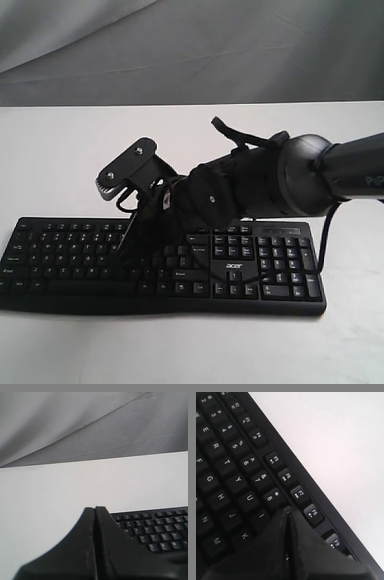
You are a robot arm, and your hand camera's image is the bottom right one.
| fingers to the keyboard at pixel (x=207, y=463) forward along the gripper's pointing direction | 2.4 inches |
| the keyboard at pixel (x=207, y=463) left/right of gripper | left |
